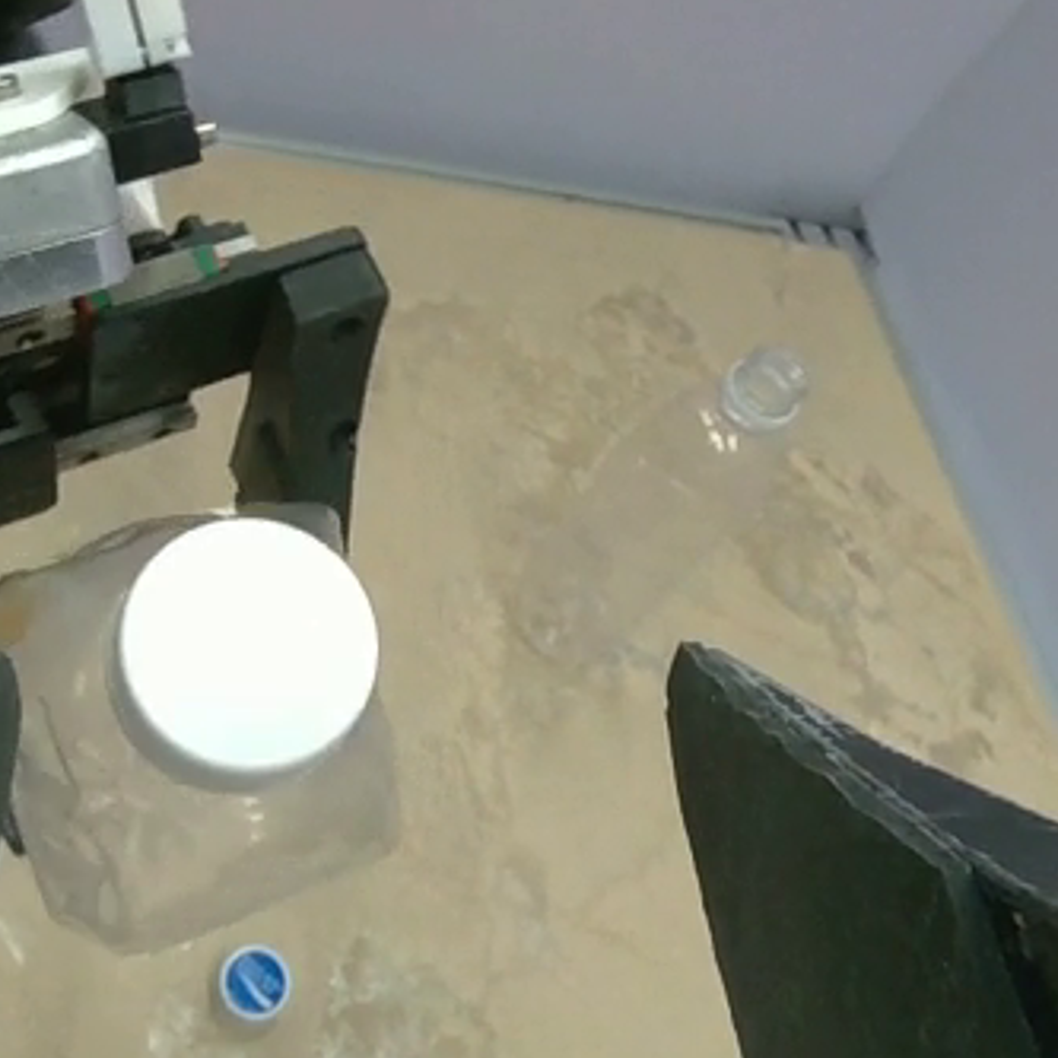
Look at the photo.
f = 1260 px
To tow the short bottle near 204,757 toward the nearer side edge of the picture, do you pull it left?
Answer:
yes
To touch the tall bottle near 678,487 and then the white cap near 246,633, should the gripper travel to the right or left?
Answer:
left
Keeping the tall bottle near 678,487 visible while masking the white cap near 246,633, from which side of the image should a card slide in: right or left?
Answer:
left
